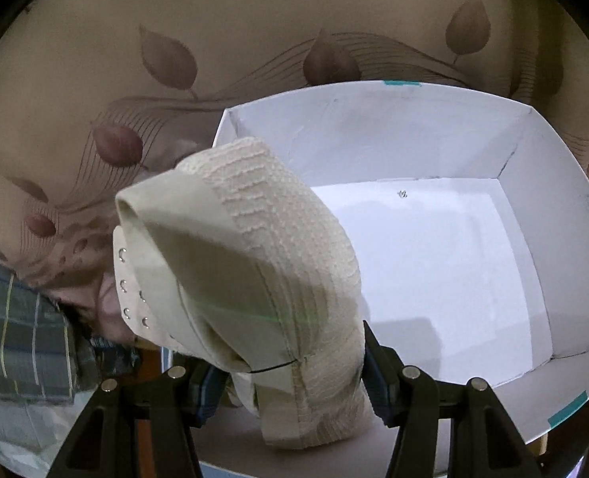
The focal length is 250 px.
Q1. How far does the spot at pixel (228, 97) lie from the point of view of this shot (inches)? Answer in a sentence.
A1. The spot at pixel (228, 97) is at a depth of 9.0 inches.

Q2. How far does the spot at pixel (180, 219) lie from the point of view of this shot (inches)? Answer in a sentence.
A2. The spot at pixel (180, 219) is at a depth of 2.1 inches.

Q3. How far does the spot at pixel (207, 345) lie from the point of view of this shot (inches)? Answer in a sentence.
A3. The spot at pixel (207, 345) is at a depth of 2.5 inches.

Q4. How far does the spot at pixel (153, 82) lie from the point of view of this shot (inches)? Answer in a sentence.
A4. The spot at pixel (153, 82) is at a depth of 7.3 inches.

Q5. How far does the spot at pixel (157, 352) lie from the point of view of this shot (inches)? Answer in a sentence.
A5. The spot at pixel (157, 352) is at a depth of 25.3 inches.

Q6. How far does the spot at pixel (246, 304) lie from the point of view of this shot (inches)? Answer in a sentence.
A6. The spot at pixel (246, 304) is at a depth of 2.4 inches.

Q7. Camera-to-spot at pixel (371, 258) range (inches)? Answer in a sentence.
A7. In camera coordinates, the spot at pixel (371, 258) has a depth of 7.8 inches.

